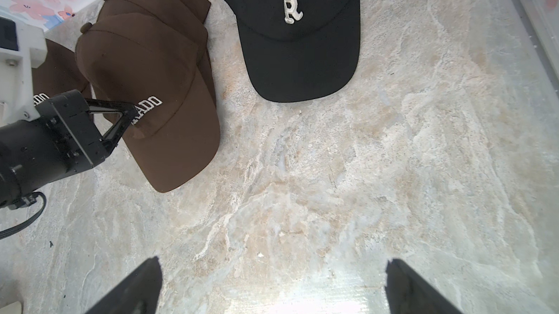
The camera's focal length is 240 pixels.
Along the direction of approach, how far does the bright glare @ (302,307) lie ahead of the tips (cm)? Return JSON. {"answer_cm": 12.6}
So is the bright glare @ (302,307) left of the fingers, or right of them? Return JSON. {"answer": "right"}
